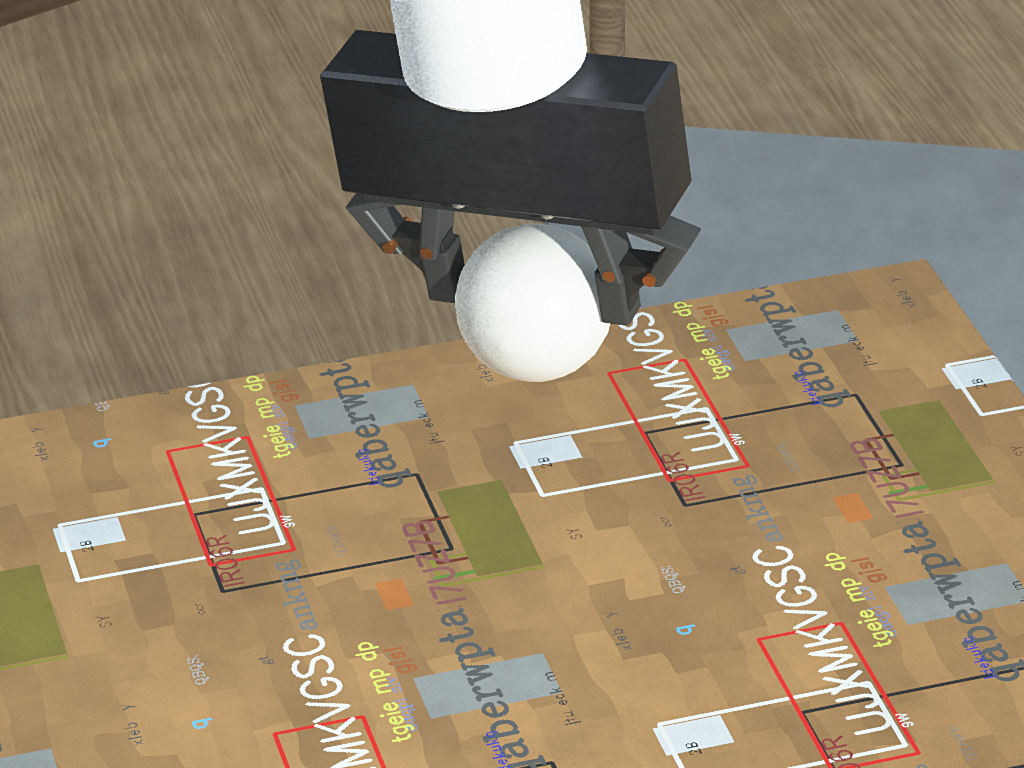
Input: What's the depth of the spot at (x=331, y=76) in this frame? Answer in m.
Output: 1.32 m from the camera.
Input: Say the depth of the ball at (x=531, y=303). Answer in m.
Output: Roughly 1.34 m.
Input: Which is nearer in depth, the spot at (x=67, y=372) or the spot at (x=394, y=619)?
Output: the spot at (x=394, y=619)
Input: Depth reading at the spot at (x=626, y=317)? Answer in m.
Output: 1.35 m from the camera.
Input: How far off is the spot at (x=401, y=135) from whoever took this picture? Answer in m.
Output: 1.33 m from the camera.
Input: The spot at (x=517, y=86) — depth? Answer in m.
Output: Looks like 1.28 m.
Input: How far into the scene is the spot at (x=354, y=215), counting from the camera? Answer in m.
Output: Its depth is about 1.37 m.
